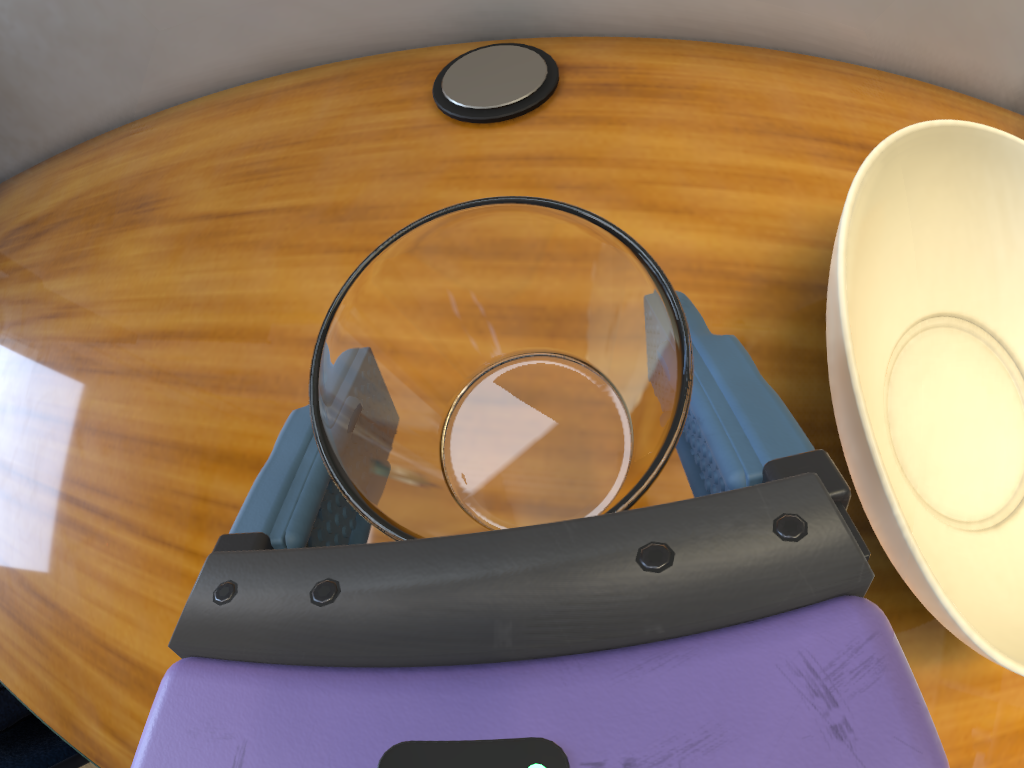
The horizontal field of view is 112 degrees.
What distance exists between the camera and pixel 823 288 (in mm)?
251

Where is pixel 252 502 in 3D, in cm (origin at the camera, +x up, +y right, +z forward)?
(-2.5, -5.4, 9.7)

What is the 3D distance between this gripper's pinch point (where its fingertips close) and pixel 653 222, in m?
0.172

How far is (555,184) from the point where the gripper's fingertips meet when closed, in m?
0.186

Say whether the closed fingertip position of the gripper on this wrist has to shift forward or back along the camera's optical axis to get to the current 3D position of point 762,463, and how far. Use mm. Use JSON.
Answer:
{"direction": "back", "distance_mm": 73}

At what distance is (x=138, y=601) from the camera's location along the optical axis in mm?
254

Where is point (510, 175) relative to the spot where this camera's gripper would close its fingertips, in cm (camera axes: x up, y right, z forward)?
(12.2, -0.1, 15.3)

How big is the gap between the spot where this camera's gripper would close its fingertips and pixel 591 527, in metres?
0.092

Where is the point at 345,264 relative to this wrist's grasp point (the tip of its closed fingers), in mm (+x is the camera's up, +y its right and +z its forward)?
(66, -103, 151)

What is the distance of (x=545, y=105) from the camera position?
0.324 metres

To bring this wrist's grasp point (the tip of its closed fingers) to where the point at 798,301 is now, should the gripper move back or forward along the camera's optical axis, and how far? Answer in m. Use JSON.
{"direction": "forward", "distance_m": 0.098}

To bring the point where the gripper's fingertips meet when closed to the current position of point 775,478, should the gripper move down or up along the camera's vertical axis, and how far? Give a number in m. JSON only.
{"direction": "down", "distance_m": 0.022}

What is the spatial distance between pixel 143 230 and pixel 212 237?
0.330 ft

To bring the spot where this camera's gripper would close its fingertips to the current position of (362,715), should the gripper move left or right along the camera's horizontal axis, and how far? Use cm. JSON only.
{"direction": "left", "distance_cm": 1.7}

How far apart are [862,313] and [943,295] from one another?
0.075 meters

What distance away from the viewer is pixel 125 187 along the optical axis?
394mm

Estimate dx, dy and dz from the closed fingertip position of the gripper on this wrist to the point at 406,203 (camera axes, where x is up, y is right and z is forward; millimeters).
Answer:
(107, -67, 159)

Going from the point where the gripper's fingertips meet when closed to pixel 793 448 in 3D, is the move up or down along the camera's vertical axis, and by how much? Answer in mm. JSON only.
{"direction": "down", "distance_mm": 18}

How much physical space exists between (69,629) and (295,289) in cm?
30.8

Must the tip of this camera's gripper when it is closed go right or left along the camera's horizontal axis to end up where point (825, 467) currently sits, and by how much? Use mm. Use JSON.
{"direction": "right", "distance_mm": 50}
